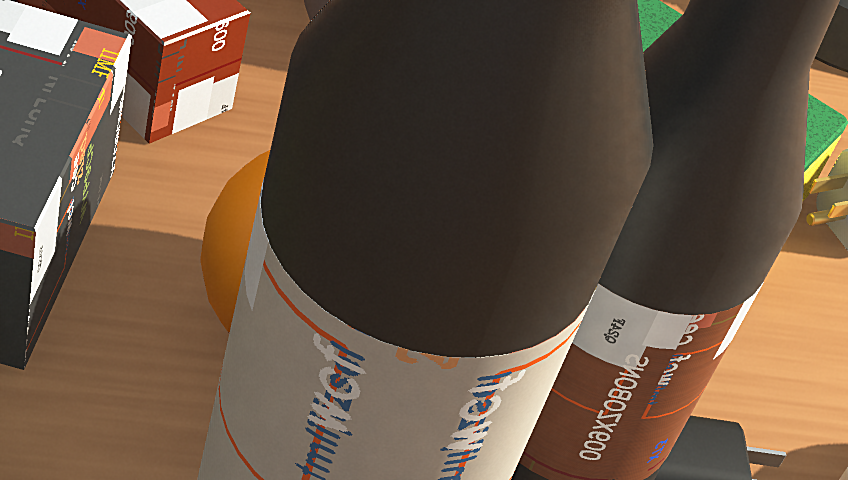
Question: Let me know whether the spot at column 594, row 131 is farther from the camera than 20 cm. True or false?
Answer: true

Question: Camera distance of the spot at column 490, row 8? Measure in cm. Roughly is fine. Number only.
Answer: 29

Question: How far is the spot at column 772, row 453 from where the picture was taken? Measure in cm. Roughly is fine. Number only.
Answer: 52

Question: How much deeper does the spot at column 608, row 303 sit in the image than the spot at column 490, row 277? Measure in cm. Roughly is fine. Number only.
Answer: 9

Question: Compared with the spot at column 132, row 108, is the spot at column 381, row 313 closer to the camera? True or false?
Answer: true

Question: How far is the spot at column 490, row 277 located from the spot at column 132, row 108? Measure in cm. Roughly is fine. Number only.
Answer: 28

